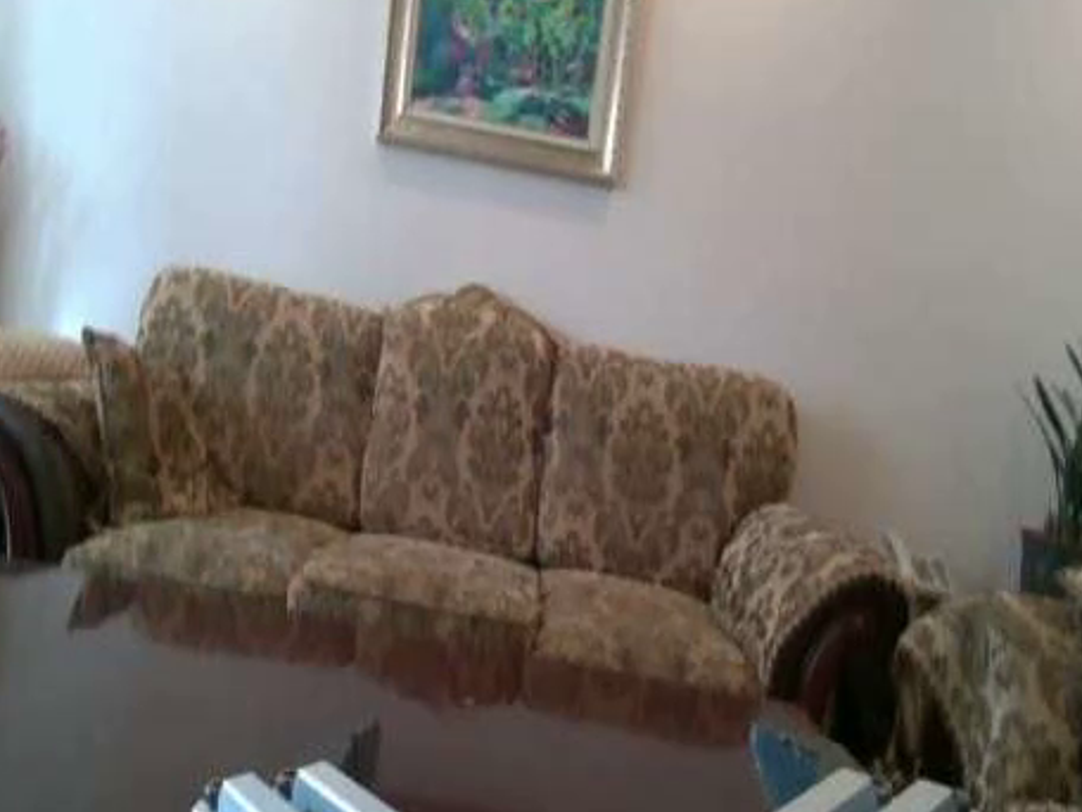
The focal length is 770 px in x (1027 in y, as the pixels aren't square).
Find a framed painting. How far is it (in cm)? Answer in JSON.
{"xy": [516, 1], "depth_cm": 253.7}
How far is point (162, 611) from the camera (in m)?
1.317
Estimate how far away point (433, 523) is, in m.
2.326
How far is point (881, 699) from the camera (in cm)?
176.3
